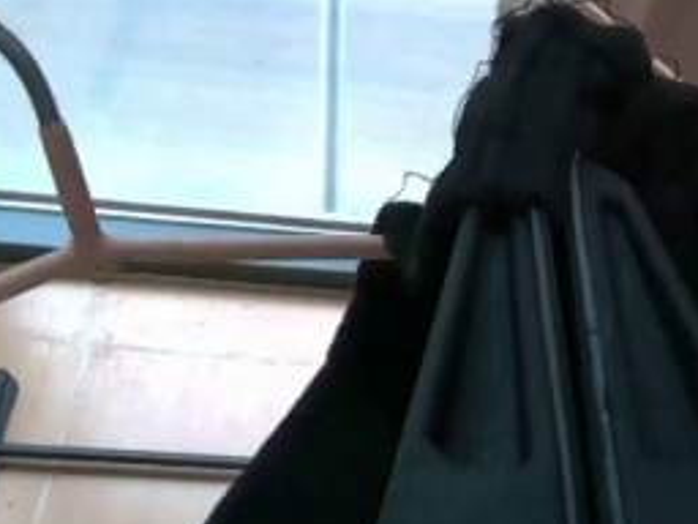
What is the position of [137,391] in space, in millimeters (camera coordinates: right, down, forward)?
(-316, 195, 1404)

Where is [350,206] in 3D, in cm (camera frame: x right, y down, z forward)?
(0.5, -9.9, 154.5)

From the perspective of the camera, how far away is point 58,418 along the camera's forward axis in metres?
1.376

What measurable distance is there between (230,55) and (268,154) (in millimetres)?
220

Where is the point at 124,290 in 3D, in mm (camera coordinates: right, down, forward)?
(-360, 45, 1500)

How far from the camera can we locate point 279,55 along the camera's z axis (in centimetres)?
126.8

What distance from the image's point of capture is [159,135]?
1449mm

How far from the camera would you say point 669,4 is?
2.431 ft

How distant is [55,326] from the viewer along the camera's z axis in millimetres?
1465

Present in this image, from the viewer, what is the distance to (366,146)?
141.7 centimetres

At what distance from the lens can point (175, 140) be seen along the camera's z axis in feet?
4.761

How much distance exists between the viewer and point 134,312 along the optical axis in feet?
4.860

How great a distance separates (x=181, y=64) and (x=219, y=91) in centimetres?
7.0

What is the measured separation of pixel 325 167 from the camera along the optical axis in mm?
1469
